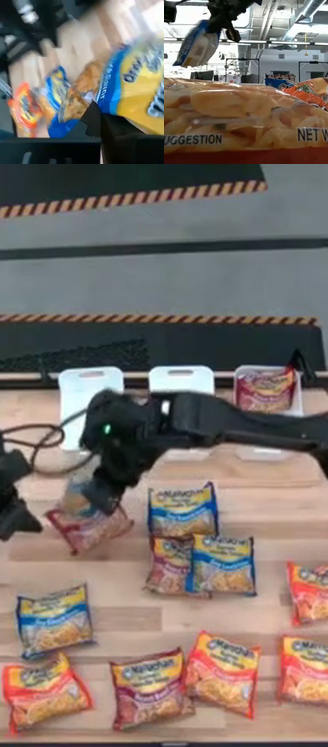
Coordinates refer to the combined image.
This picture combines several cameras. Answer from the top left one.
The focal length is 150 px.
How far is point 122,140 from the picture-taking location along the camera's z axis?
2.17 inches

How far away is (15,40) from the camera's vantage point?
1.681 ft

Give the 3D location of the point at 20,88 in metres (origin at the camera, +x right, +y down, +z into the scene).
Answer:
(-0.179, 0.018, 0.423)

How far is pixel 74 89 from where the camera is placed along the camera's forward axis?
0.122m

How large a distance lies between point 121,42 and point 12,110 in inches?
13.62

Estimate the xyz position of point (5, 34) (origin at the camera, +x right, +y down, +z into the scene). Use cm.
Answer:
(-21.5, -13.3, 40.9)

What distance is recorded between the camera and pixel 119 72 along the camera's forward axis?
10.0cm

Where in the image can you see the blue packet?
(163, 86)

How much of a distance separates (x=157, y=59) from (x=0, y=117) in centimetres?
215.7

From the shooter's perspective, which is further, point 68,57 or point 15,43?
point 15,43

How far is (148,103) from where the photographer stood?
0.084 meters

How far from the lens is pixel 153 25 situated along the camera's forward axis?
0.295 metres

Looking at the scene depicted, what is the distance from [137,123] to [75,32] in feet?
1.191

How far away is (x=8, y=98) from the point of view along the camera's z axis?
0.504 meters

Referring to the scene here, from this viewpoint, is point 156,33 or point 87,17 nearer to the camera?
point 156,33

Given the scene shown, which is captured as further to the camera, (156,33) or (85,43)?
(85,43)

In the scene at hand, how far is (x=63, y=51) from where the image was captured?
0.413 m

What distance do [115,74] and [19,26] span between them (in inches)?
4.75
